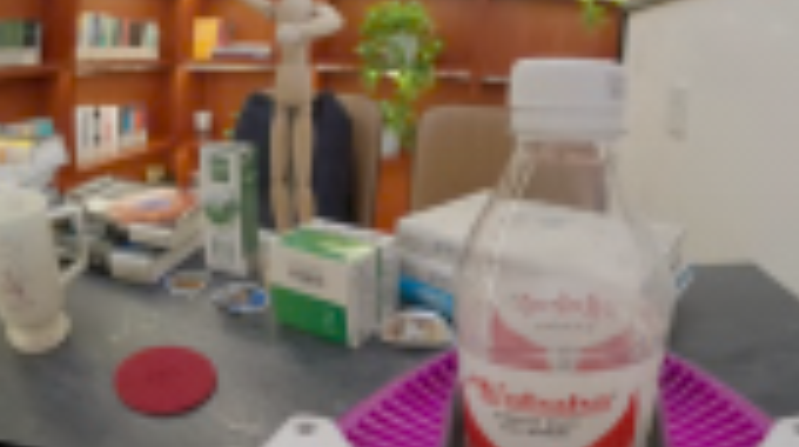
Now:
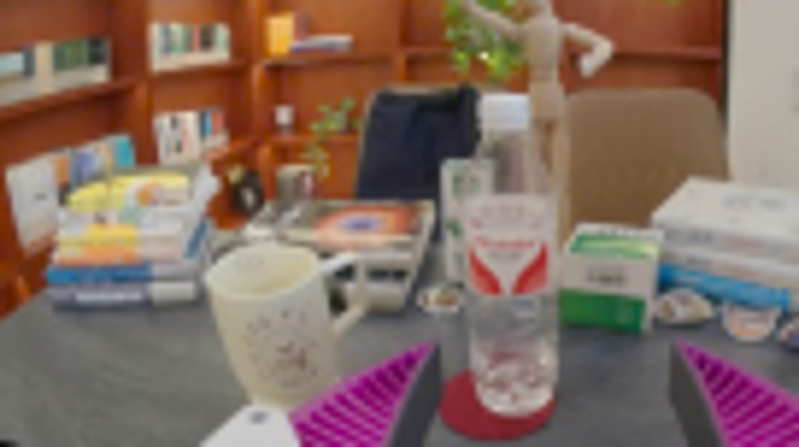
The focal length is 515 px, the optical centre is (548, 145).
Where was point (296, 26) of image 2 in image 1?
[221, 31]
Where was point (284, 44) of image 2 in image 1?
[208, 48]
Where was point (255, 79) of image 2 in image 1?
[178, 81]
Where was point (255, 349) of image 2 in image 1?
out of view
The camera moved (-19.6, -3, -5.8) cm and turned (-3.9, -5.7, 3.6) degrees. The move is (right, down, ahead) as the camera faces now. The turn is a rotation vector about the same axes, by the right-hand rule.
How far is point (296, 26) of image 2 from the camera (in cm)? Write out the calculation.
Match in image 1: (221, 31)
Lens distortion: too large to triangulate
Estimated depth ≈ 233.3 cm
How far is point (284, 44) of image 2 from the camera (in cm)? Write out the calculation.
Match in image 1: (208, 48)
Lens distortion: too large to triangulate
Estimated depth ≈ 230.0 cm
